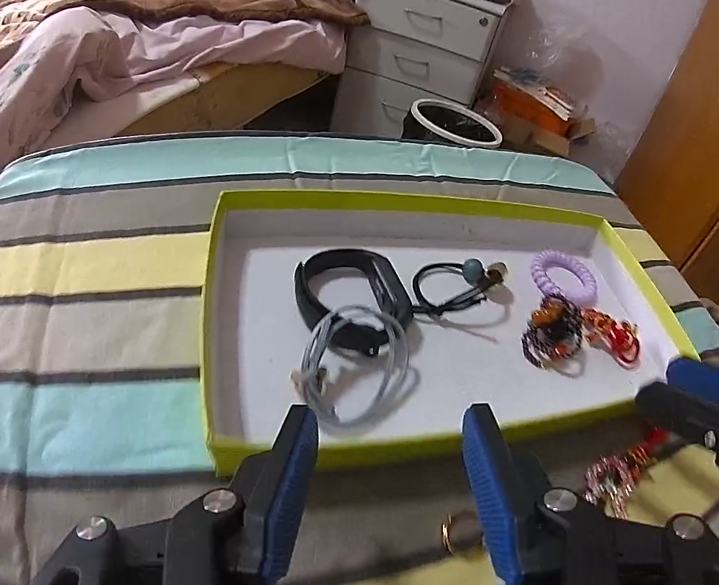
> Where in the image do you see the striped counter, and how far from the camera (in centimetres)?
(60, 316), 19.8 cm
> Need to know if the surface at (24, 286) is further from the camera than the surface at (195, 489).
yes
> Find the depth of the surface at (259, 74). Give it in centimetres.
~88.1 cm
